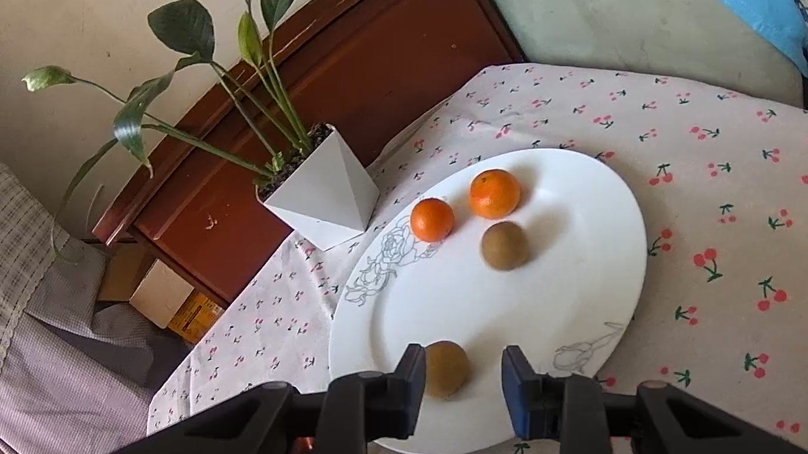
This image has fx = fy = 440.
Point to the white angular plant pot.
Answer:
(325, 193)
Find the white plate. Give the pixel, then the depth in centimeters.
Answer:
(589, 281), 20.6 centimetres
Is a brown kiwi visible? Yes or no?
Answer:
Yes
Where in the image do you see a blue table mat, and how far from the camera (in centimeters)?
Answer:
I can't tell, because I don't see any blue table mat.
